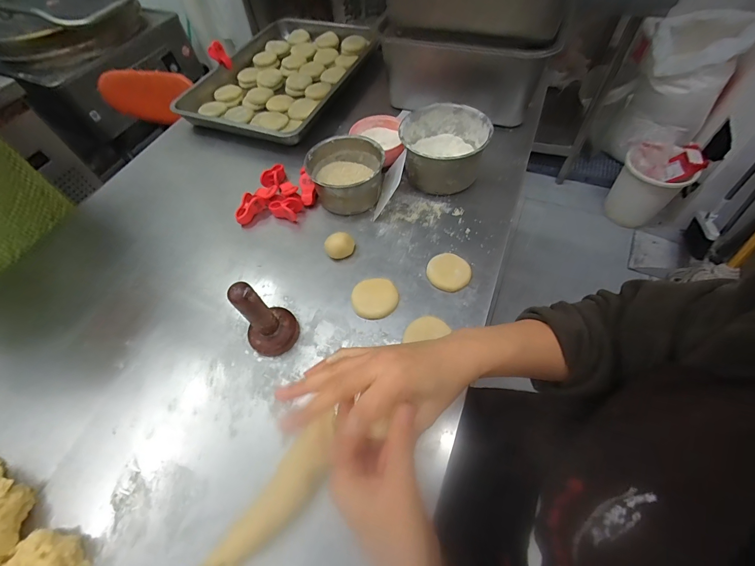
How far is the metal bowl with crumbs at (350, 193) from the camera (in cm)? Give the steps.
Edge pixels: (303, 167), (382, 167)
Physical size ≈ 14.2 cm
Apparent size = 382 − 303 = 79 px
Focal length ≈ 340 px
Distance from the camera = focal length × physical size / apparent size = 340 × 14.2 / 79 = 61.1 cm
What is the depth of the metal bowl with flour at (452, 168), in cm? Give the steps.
Edge pixels: (398, 136), (492, 136)
Physical size ≈ 16.9 cm
Apparent size = 492 − 398 = 94 px
Distance from the camera = focal length × physical size / apparent size = 340 × 16.9 / 94 = 61.1 cm
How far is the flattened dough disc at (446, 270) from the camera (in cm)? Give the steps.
Edge pixels: (426, 272), (472, 272)
Physical size ≈ 7.0 cm
Apparent size = 472 − 426 = 46 px
Distance from the camera = focal length × physical size / apparent size = 340 × 7.0 / 46 = 51.7 cm
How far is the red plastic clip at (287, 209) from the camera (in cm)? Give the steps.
Edge pixels: (268, 207), (303, 207)
Physical size ≈ 6.3 cm
Apparent size = 303 − 268 = 35 px
Distance from the camera = focal length × physical size / apparent size = 340 × 6.3 / 35 = 61.2 cm
